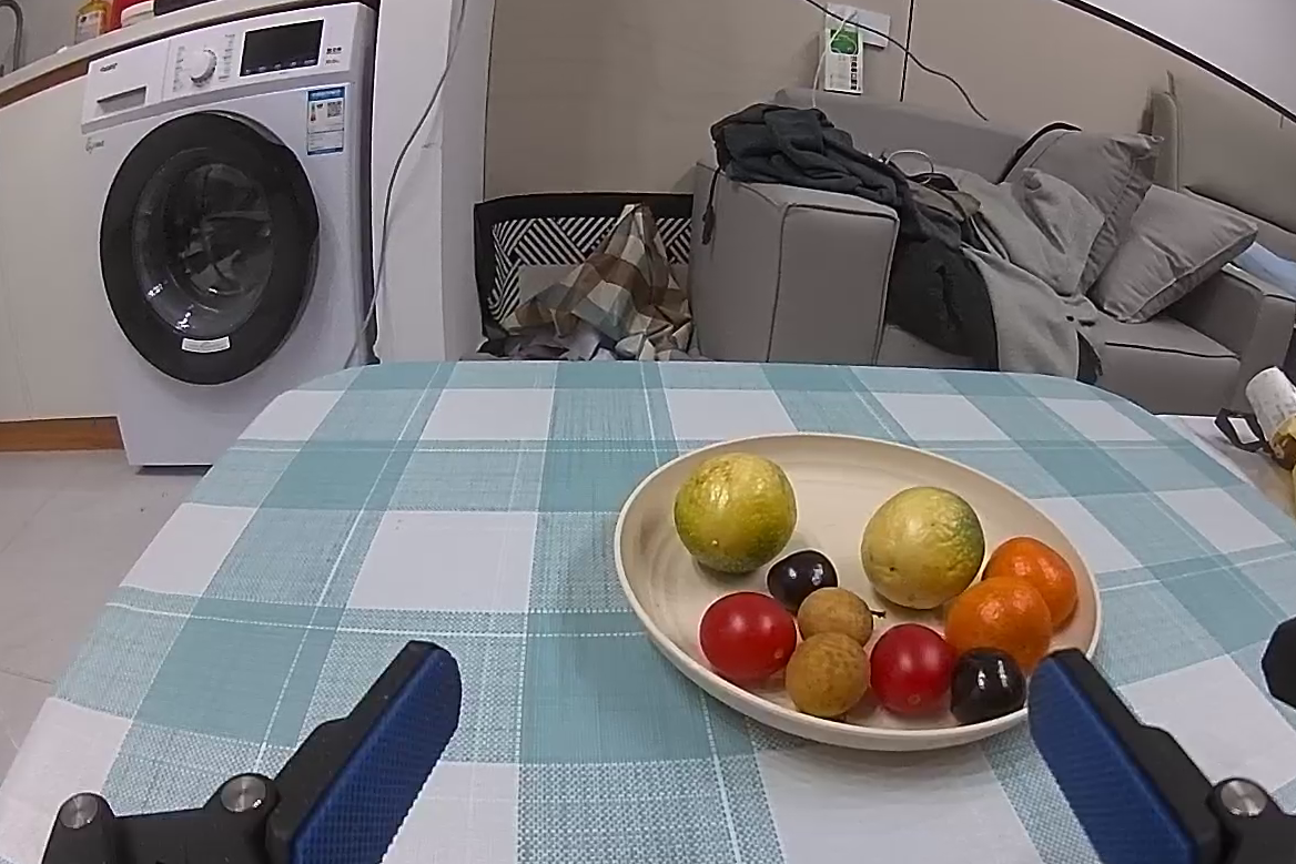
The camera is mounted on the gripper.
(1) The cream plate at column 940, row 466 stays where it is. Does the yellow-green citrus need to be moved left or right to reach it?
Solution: right
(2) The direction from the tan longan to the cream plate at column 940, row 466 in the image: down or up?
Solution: up
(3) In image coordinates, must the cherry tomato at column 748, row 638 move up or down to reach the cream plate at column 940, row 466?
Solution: up
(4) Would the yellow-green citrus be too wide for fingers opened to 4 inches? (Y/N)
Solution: N
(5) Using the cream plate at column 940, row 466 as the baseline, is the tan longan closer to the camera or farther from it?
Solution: closer
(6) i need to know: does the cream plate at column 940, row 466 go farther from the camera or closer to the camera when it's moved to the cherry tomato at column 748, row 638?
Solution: closer
